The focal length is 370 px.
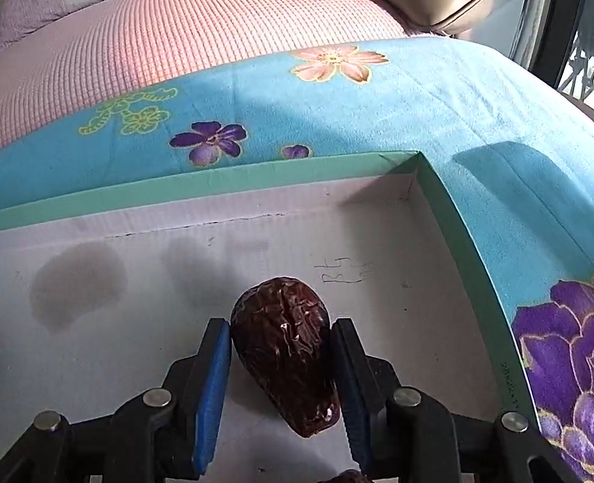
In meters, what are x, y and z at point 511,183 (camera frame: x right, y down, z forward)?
(0.126, -0.033, 0.187)

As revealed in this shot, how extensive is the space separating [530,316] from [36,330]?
0.23 m

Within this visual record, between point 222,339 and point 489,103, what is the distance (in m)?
0.26

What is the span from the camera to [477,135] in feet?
0.70

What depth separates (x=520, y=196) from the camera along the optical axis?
7.10 inches

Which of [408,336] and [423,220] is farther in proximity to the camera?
[423,220]

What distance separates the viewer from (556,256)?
0.15 metres

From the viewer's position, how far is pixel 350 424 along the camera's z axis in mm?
86

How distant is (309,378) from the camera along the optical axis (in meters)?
0.11

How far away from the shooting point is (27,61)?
0.34 meters

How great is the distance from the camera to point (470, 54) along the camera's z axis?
29.7cm

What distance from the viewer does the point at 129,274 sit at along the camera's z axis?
16.0cm

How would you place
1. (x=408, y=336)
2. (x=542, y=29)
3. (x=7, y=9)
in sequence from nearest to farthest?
(x=408, y=336), (x=7, y=9), (x=542, y=29)

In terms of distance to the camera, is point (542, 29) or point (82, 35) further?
point (542, 29)

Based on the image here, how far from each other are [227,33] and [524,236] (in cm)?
33.2

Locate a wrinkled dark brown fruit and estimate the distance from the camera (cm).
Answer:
[288, 373], 11.0 cm

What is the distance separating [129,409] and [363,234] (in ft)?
0.42

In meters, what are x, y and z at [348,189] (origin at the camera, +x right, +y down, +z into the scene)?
(0.025, -0.025, 0.174)
